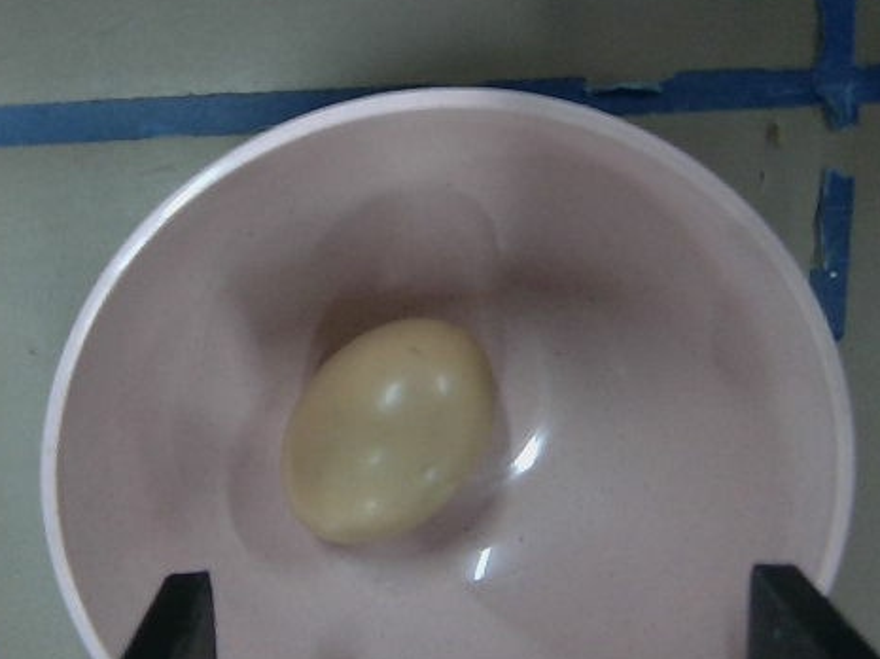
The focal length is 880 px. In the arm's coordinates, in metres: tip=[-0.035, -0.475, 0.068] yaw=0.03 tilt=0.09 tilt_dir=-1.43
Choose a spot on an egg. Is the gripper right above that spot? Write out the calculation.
Egg: pixel (390, 425)
Going straight down, the gripper lands at: (459, 497)
Error right in the image ≈ -0.015 m
Error up in the image ≈ 0.018 m
Image right, in the arm's axes = (cos(yaw), sin(yaw)) = (cos(0.03), sin(0.03)) = (1.000, 0.030)
Image up, in the arm's axes = (-sin(yaw), cos(yaw)) = (-0.030, 1.000)
Move = error right × image right + error up × image up = -0.015 × (1.000, 0.030) + 0.018 × (-0.030, 1.000) = (-0.016, 0.018) m
Goal = tip + move = (-0.035, -0.475) + (-0.016, 0.018) = (-0.051, -0.457) m
Length of the move = √((-0.016)² + 0.018²) = 0.024 m
Lined up (within 0.02 m)? 0.024 ≥ 0.02, so no
